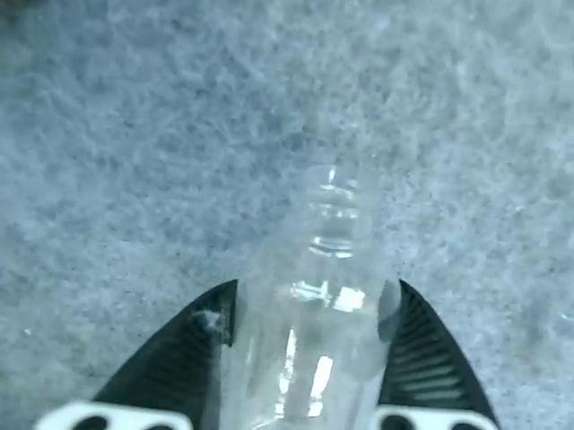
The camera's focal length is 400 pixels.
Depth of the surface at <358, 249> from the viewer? 0.121 metres
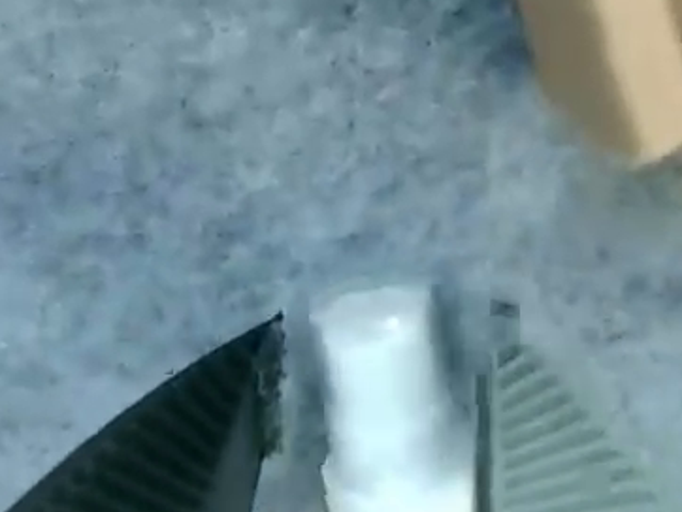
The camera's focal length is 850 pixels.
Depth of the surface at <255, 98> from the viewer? 0.108 metres
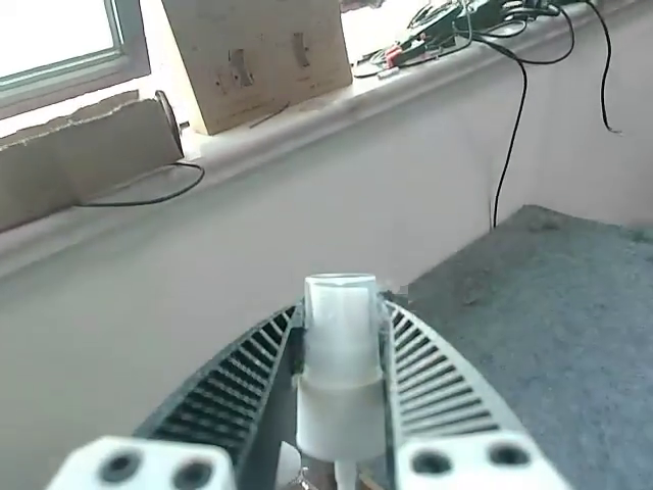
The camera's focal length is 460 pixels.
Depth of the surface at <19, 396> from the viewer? 0.382 metres
